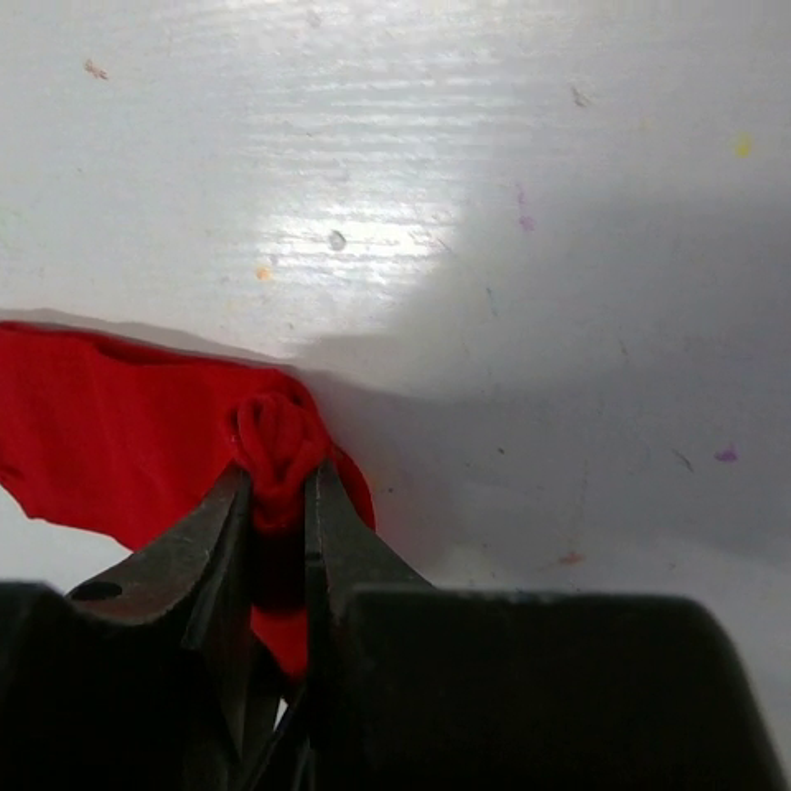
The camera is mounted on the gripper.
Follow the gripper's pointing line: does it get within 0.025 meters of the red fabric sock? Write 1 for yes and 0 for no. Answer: 0
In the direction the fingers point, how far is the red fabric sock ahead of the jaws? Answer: 0.032 meters
